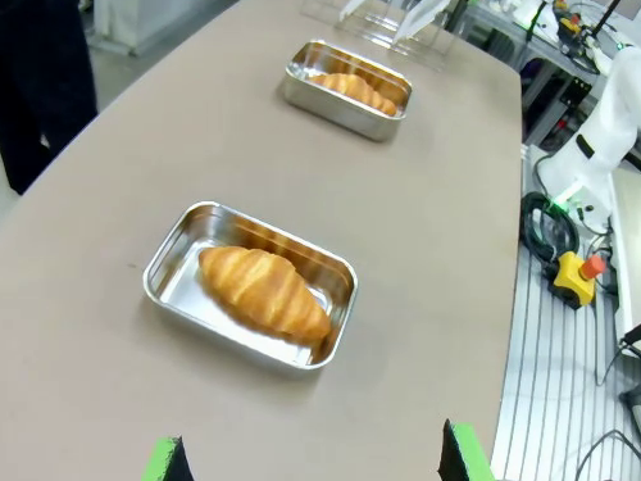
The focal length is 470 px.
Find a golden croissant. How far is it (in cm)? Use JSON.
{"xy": [258, 285], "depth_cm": 43.6}
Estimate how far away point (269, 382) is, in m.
0.44
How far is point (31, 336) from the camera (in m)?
0.39
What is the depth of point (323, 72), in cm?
67.9
